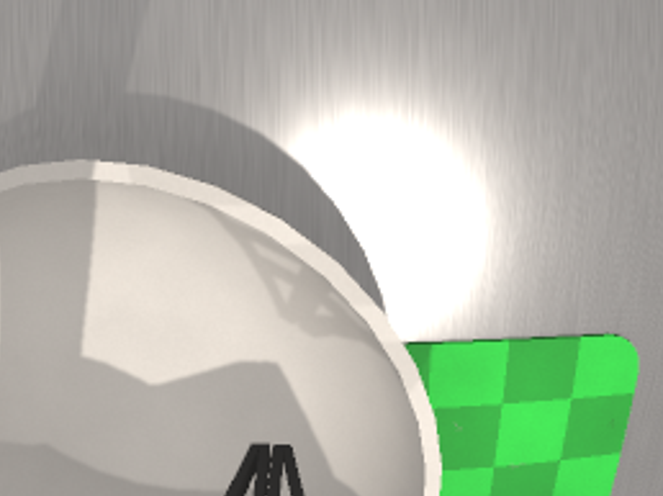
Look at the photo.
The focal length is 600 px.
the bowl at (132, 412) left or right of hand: Left.
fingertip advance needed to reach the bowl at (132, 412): 2.2 centimeters.
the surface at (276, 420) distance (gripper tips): 2.9 centimeters.
